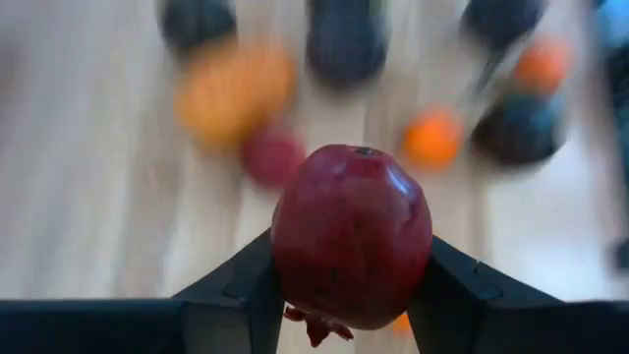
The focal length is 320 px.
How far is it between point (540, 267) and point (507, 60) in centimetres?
19.5

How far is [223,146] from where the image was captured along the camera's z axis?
0.211 meters

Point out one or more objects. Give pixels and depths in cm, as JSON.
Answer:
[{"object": "red fruit", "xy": [352, 236], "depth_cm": 7.5}]

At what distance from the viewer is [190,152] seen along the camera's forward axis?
0.244 meters

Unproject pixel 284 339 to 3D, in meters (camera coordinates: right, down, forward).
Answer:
(-0.022, 0.109, 0.217)

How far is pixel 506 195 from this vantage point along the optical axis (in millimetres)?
269

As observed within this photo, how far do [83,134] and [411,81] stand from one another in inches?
10.71

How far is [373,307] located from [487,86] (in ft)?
0.944

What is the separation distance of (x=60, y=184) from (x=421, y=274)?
256mm

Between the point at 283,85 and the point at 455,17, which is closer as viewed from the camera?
the point at 283,85

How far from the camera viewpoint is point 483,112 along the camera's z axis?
0.288 meters

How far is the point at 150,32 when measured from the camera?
26.7 centimetres

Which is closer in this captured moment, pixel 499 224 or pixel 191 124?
pixel 191 124

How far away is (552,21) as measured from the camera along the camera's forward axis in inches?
12.99

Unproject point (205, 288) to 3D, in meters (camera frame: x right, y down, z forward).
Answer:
(-0.021, 0.021, 0.061)

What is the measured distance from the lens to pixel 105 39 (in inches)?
10.24

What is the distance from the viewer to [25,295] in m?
0.204

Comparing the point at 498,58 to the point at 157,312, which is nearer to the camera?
the point at 157,312
